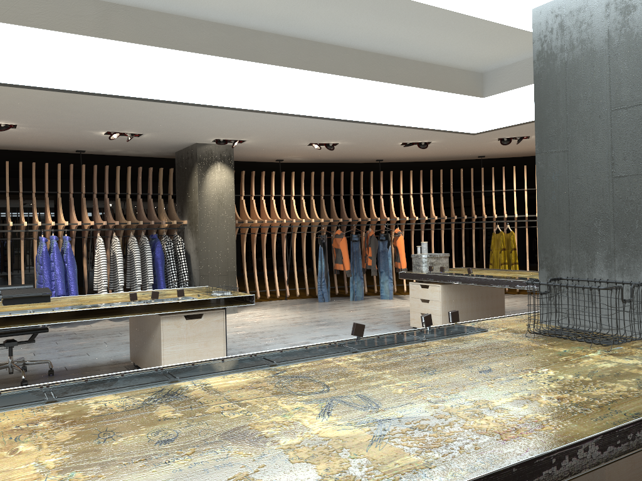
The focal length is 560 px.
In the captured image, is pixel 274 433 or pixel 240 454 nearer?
pixel 240 454

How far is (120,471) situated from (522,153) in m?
10.9

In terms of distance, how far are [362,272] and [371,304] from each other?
843 millimetres

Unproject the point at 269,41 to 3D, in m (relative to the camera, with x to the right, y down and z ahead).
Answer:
(-0.38, -1.39, 4.08)

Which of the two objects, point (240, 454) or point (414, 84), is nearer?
point (240, 454)

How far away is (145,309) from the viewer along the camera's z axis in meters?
4.80

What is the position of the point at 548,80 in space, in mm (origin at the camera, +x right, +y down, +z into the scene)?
(1264, -836, 3084)

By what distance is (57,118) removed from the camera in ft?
22.4

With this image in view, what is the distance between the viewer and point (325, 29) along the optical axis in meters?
4.04

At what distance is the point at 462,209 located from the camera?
433 inches

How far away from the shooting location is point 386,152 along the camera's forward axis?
10442mm

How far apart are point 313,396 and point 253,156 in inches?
357

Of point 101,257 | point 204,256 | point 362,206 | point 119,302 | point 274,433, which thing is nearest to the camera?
point 274,433

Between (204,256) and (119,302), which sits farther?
(204,256)

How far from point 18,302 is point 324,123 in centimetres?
438

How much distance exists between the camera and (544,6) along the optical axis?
10.2 feet

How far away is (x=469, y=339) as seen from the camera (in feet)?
9.02

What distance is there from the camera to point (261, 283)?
585 inches

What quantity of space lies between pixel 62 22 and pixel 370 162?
8929 mm

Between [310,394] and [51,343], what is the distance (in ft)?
19.9

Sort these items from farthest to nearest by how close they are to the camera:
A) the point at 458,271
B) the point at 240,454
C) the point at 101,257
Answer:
the point at 101,257, the point at 458,271, the point at 240,454

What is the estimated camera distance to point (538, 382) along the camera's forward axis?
1948 mm

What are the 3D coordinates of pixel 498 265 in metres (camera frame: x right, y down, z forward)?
(3.27, 0.63, 10.28)
